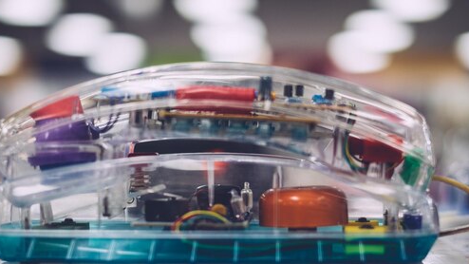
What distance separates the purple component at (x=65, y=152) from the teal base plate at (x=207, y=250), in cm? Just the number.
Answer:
8.3
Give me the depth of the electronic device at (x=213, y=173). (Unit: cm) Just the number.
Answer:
39.6
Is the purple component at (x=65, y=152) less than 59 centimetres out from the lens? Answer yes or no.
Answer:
yes
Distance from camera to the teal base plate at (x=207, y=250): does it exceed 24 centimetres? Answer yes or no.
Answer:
yes
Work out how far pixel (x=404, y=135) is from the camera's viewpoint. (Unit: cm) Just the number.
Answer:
39.5
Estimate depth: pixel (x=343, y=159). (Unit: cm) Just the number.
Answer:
38.8
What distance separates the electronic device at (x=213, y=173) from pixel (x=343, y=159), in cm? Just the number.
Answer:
6.3
